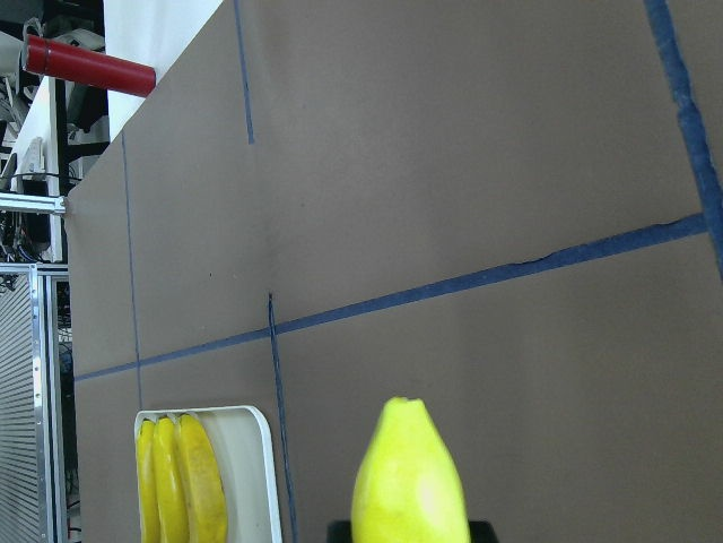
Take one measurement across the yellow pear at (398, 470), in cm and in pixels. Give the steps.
Real span ≈ 2.6 cm
Edges: (359, 470), (455, 470)
Apparent span = 455 - 359 = 96 px
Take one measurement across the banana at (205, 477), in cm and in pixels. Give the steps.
Real span ≈ 4.0 cm
Edges: (183, 481), (219, 476)
Apparent span = √((219 - 183)² + (481 - 476)²) = 36 px
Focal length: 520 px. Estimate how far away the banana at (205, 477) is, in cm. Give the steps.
Distance = focal length · real span / apparent span = 520 · 4.0 / 36 = 57.8 cm
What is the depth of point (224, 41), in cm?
61.8
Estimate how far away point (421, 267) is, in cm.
38.7
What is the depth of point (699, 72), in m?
0.254
